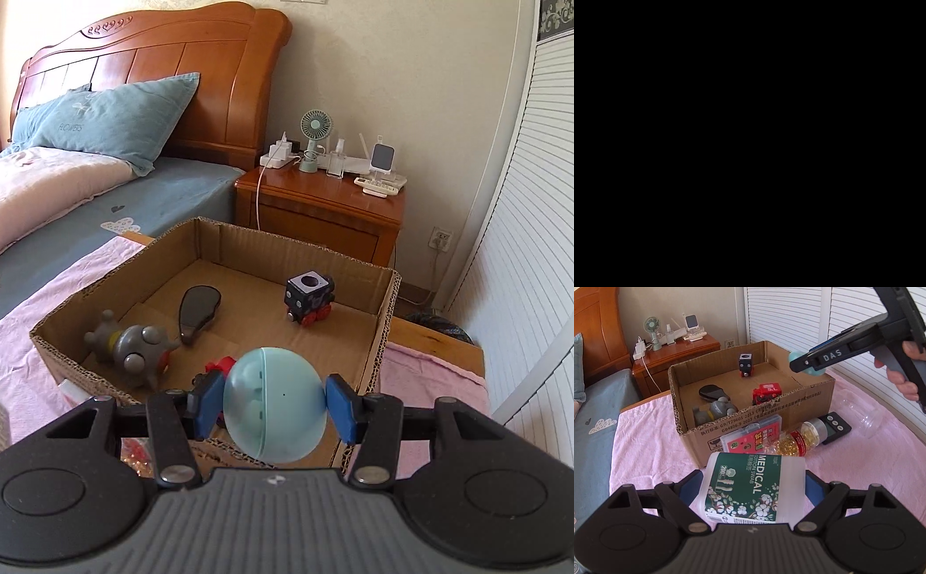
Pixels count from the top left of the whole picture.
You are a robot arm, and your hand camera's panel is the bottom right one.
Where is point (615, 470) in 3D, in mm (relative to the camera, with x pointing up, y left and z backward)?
(-72, 244, -265)

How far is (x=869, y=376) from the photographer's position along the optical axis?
0.517 metres

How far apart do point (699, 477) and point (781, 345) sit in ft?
3.322

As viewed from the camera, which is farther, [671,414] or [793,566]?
[671,414]

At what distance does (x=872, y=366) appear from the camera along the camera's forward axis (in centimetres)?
48.5

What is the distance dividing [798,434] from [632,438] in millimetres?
311

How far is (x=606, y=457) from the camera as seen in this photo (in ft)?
1.309

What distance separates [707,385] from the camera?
41.1 cm

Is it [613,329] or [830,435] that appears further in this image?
[613,329]

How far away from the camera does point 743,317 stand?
46.82 inches

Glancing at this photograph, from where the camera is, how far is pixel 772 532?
57 millimetres

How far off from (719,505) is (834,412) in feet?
0.910

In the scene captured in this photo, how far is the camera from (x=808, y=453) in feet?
0.892

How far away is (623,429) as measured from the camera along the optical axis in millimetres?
341

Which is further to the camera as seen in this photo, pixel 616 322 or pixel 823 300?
pixel 616 322

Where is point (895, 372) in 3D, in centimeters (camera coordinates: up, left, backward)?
(6.7, -17.0, -16.0)

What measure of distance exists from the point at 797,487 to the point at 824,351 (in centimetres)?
12.8
